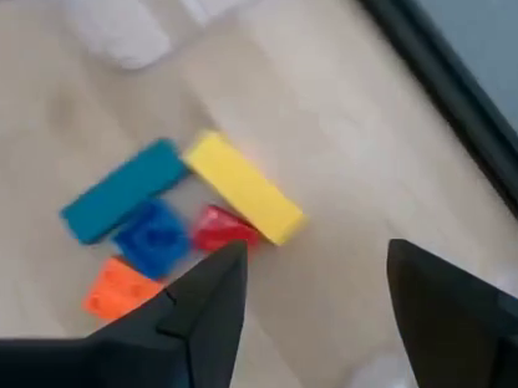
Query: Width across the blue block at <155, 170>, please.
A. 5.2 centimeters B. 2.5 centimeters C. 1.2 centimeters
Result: B
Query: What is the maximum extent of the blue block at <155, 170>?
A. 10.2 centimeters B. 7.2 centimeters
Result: B
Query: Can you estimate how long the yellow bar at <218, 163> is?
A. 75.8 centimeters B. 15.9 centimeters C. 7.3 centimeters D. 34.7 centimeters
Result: C
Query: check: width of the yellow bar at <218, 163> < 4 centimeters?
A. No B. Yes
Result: B
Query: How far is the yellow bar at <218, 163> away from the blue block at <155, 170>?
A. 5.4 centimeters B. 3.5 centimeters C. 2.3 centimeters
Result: B
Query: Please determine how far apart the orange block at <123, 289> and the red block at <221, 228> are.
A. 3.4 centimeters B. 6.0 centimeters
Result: B
